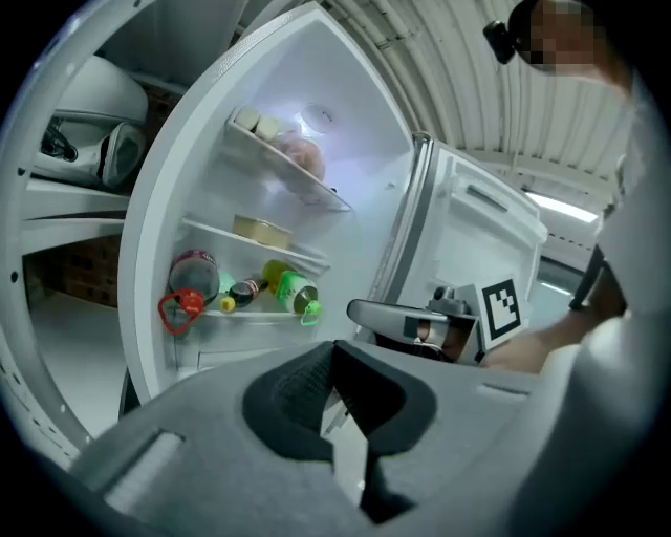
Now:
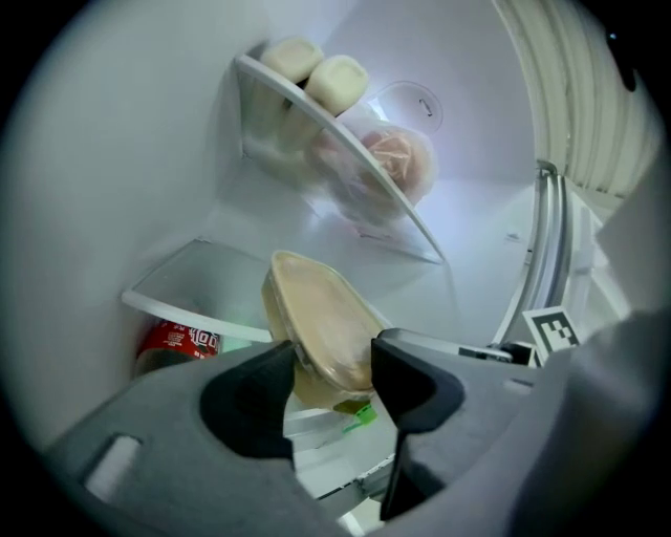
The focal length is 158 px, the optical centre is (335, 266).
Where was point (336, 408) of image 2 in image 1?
[294, 307]
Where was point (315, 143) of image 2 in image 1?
[261, 152]
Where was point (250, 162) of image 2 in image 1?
[221, 160]
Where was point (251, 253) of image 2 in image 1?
[227, 222]
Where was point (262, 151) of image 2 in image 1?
[232, 154]
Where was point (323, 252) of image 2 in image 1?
[277, 218]
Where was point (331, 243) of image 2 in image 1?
[283, 211]
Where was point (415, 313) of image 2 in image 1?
[338, 243]
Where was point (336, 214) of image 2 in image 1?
[283, 190]
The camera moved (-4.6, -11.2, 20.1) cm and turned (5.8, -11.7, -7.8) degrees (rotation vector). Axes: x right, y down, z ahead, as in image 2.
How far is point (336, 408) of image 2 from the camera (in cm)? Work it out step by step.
Match in image 1: (294, 307)
Lens distortion: too large to triangulate
Depth by eye ≈ 23.2 cm
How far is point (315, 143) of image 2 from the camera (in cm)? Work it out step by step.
Match in image 1: (261, 152)
Lens distortion: too large to triangulate
Depth by eye ≈ 14.4 cm
